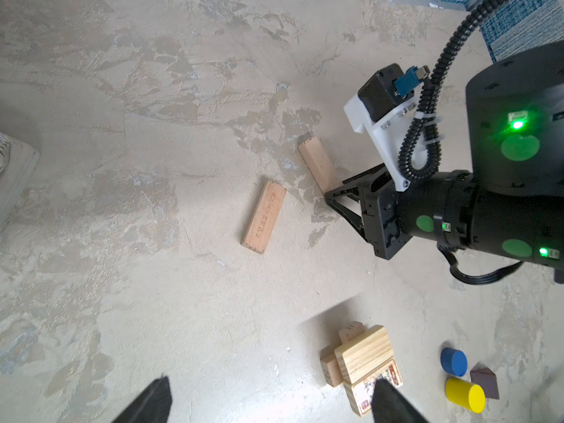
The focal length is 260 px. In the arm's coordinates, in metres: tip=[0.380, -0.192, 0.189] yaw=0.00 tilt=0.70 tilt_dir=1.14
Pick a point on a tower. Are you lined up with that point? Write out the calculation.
Tower: pixel (363, 357)
Where the gripper would land, going straight down: (210, 304)
Error right in the image: about 0.146 m
Error up in the image: about -0.050 m
Image right, in the arm's axes = (cos(yaw), sin(yaw)) = (cos(0.00), sin(0.00)) = (1.000, 0.000)
Image up, in the arm's axes = (-sin(yaw), cos(yaw)) = (0.000, 1.000)
Move = error right * image right + error up * image up = 0.146 * (1.000, 0.000) + (-0.050) * (0.000, 1.000) = (0.146, -0.050) m
New position = tip + move = (0.380, -0.192) + (0.146, -0.050) = (0.526, -0.242) m
Length of the move = sqrt(0.146^2 + (-0.050)^2) = 0.154 m
Lined up (within 0.02 m)? 0.154 >= 0.02, so no
